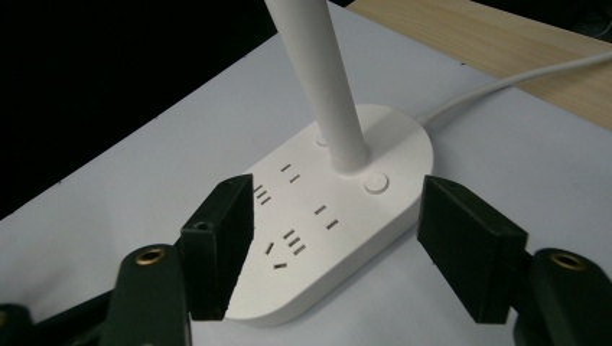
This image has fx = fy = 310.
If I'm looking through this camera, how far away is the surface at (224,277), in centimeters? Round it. 8
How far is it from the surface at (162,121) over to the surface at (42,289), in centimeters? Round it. 19
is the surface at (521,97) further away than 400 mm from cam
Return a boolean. False
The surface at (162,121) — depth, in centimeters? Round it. 36
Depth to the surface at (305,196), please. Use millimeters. 204
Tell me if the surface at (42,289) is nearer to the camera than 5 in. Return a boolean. False
